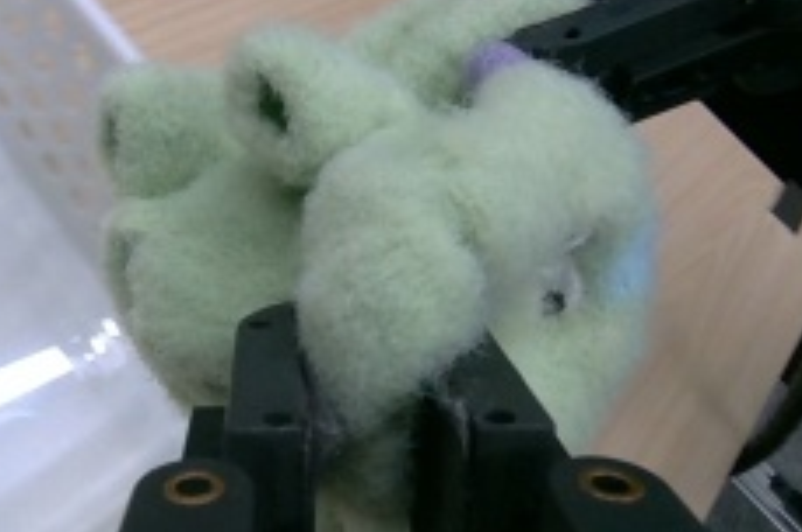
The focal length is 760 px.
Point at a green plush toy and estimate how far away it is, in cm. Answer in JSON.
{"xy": [383, 176], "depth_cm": 8.3}
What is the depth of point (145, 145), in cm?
10.9
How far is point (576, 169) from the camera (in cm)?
9.2
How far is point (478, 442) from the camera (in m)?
0.072
